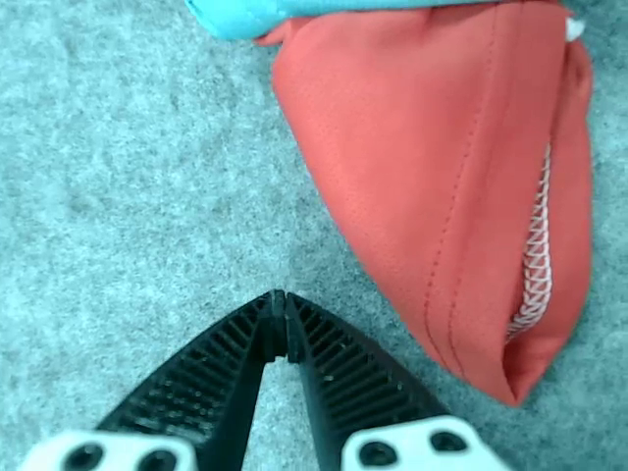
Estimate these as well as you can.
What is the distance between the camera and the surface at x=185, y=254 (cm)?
15 cm
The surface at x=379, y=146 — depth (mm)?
116 mm
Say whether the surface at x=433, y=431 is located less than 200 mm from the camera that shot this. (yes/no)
yes
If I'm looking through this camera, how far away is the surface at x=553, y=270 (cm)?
12 cm
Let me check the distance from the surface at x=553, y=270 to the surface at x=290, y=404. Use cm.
8 cm
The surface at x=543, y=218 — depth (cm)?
12 cm
